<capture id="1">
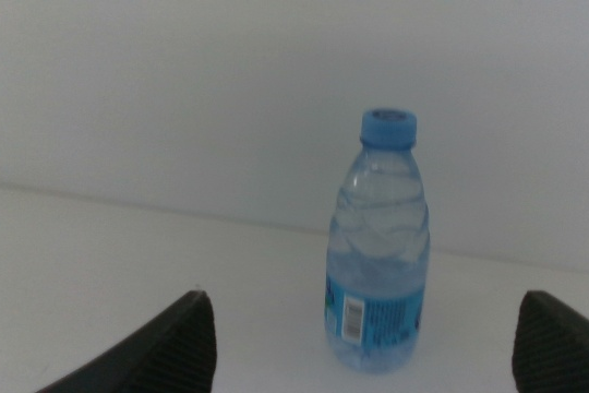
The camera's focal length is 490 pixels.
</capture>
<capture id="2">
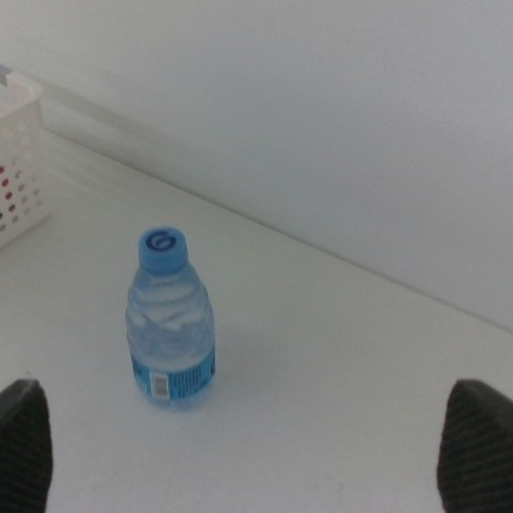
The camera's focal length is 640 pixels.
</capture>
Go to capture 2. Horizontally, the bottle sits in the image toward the left.
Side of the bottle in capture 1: right.
